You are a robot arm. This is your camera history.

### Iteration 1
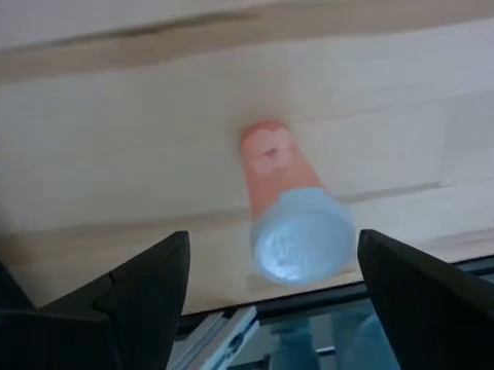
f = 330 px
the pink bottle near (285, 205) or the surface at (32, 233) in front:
The pink bottle near (285, 205).
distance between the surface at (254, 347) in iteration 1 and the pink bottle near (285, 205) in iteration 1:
16 cm.

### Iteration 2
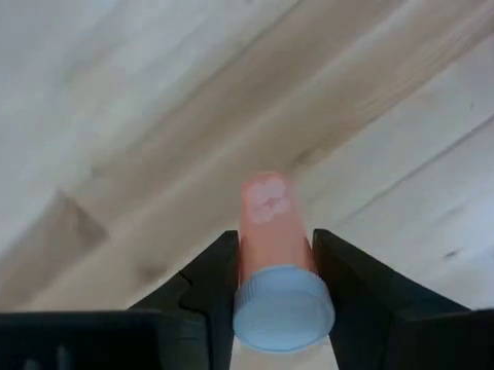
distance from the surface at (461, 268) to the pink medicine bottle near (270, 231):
21 cm.
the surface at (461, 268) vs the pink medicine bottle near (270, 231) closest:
The pink medicine bottle near (270, 231).
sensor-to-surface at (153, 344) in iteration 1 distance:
8 cm.
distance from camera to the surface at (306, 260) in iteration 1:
9 cm.

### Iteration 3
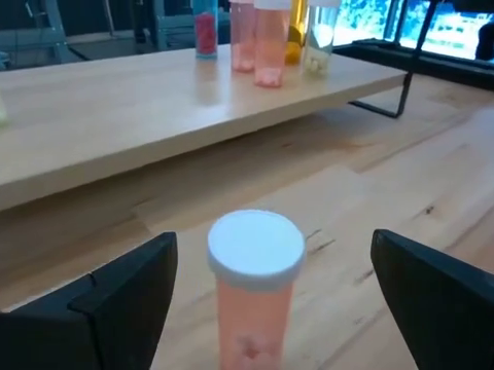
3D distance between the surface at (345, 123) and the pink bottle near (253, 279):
28 cm.
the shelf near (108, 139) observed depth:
18 cm.
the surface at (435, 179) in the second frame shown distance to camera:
21 cm.
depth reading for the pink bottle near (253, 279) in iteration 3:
8 cm.

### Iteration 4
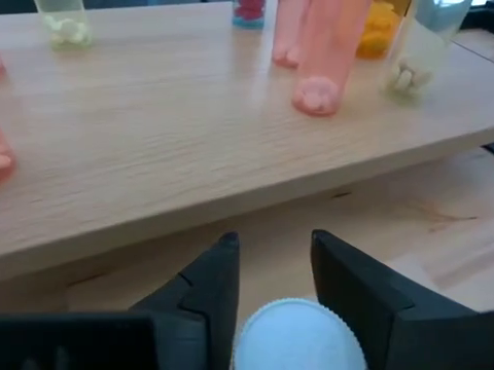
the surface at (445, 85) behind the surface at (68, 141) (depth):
6 cm.
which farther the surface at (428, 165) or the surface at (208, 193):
The surface at (428, 165).
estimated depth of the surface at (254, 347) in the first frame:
22 cm.
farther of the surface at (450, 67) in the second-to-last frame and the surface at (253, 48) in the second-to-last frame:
The surface at (450, 67) in the second-to-last frame.
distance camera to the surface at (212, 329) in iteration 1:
19 cm.
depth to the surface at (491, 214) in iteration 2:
22 cm.
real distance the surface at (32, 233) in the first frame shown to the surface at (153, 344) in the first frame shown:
11 cm.
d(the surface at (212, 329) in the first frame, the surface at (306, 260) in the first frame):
12 cm.
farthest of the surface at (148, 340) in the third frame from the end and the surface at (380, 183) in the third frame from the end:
The surface at (380, 183) in the third frame from the end.
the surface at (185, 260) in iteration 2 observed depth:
21 cm.
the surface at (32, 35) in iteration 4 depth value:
19 cm.
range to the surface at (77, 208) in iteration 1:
15 cm.
